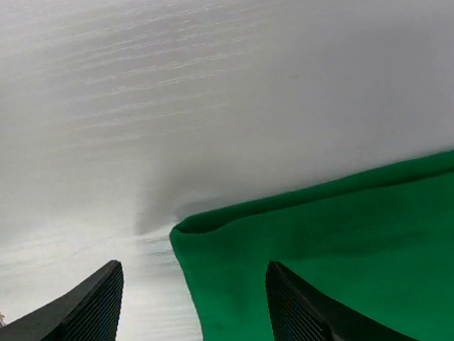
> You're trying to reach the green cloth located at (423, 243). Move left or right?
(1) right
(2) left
1
